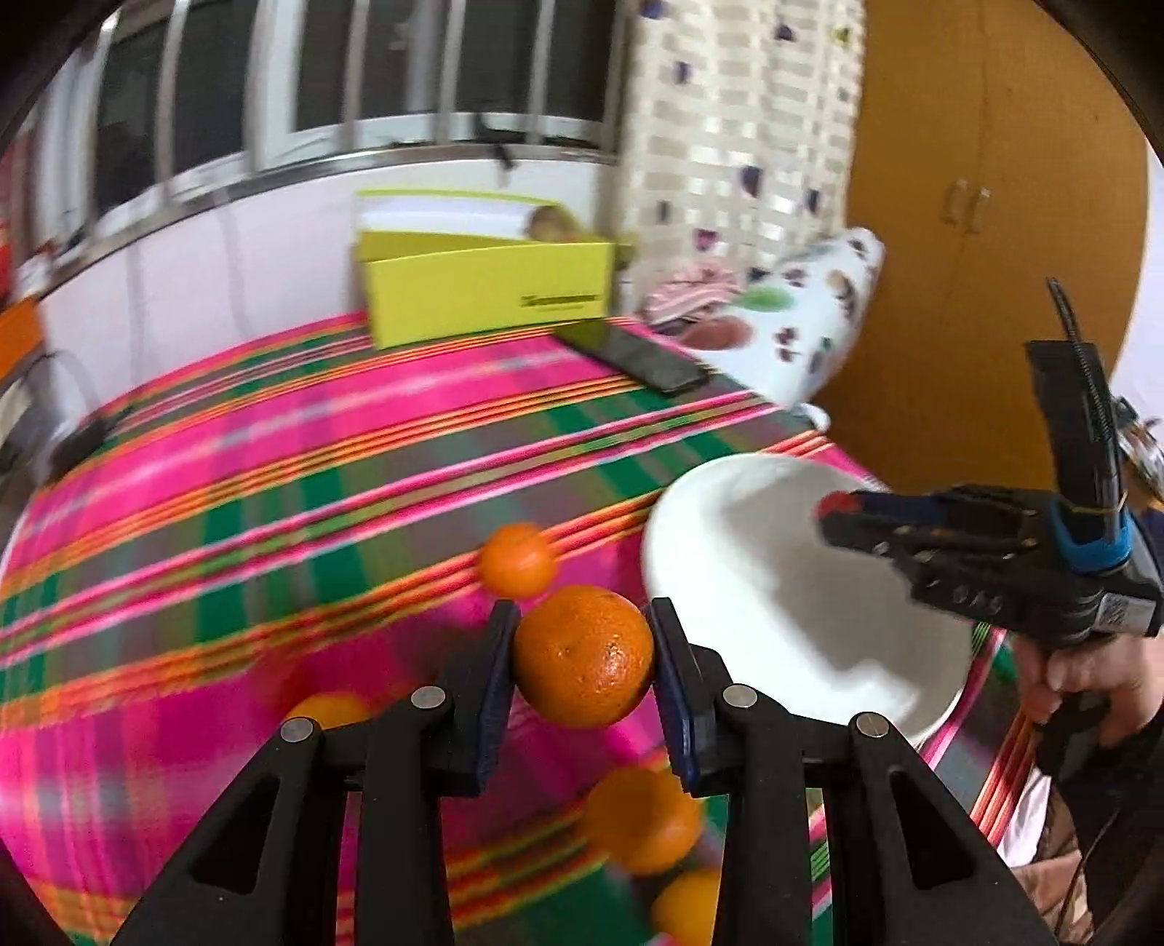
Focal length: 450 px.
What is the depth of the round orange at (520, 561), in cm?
20.2
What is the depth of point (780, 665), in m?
0.182
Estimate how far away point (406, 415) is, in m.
0.320
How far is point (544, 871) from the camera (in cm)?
11.7
